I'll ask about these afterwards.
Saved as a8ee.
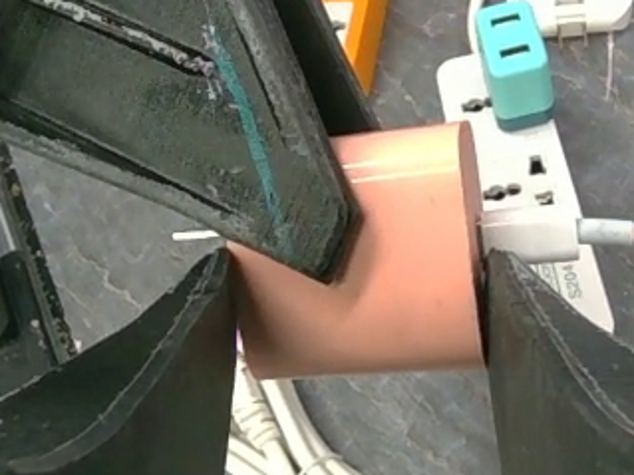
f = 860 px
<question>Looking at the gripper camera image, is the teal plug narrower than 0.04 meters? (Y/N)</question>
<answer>Y</answer>
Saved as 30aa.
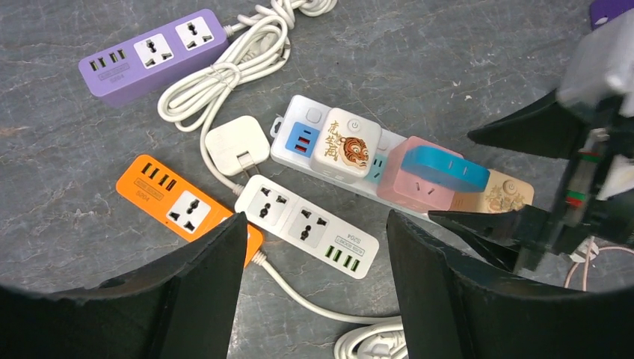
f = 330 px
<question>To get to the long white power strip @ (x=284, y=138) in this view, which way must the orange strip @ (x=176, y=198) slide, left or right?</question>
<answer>Right</answer>
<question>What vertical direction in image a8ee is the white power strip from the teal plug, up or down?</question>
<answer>Down</answer>
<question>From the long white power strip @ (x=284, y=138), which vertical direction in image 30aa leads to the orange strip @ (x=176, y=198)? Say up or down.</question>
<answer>Down</answer>
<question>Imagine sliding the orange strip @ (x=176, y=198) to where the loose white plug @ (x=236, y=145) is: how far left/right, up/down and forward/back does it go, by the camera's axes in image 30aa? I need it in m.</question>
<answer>0.054 meters right, 0.057 meters up and 0.033 meters forward</answer>
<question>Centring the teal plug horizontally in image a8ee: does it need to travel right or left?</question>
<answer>Left</answer>
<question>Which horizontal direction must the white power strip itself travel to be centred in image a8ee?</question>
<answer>Left</answer>
